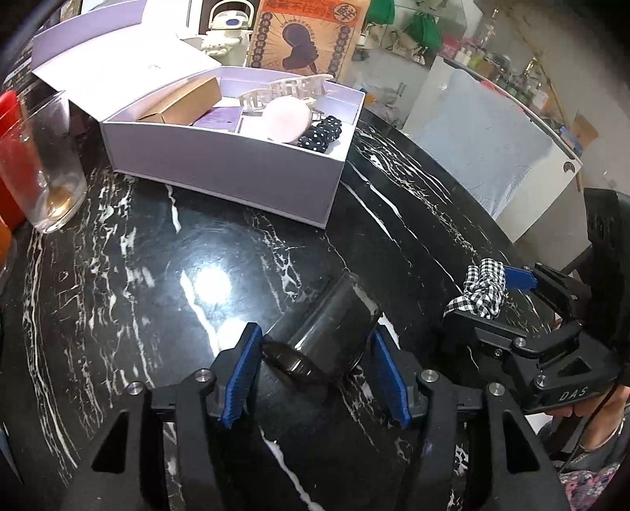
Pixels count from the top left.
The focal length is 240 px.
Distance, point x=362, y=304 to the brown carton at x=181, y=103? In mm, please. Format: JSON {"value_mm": 246}
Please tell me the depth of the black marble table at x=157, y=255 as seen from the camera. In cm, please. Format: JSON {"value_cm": 13.6}
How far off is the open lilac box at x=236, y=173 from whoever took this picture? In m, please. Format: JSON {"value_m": 0.153}
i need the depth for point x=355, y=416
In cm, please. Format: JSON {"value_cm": 11.1}
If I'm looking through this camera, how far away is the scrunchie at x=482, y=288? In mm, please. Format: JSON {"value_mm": 130}
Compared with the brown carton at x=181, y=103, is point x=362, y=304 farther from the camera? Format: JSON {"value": false}
